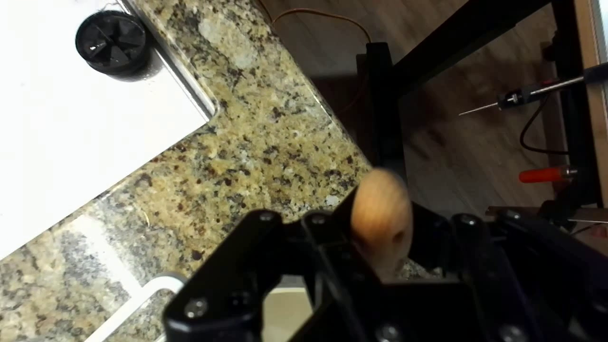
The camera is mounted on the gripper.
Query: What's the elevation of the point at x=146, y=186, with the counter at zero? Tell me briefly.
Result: The point at x=146, y=186 is 0.0 centimetres above the counter.
